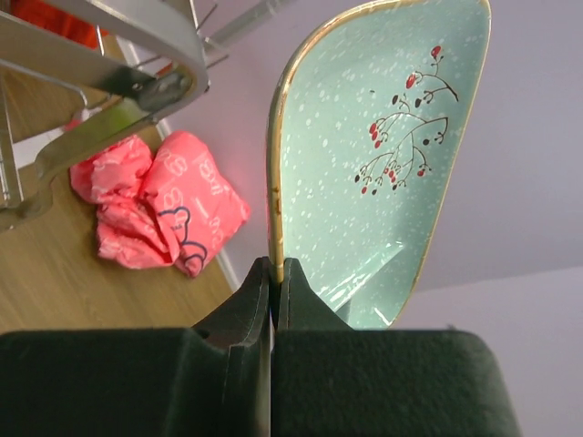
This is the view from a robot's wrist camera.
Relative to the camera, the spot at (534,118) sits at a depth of 540 mm.
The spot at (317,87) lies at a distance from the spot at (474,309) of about 642 mm.
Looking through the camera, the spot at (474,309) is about 643 mm away.
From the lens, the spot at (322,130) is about 142 mm away.
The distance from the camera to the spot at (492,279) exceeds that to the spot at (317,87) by 523 mm.
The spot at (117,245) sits 524 mm from the camera.
